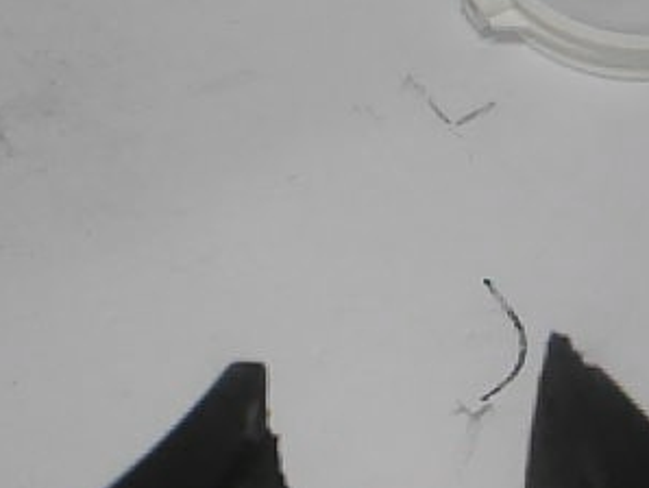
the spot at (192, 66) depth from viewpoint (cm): 40.3
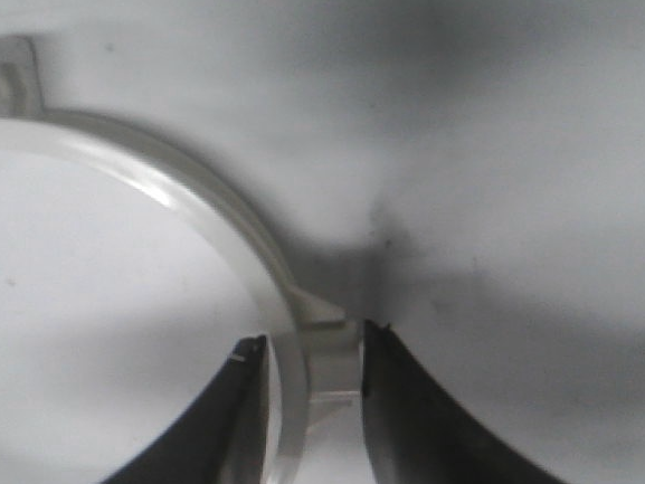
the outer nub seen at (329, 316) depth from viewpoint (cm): 13.1
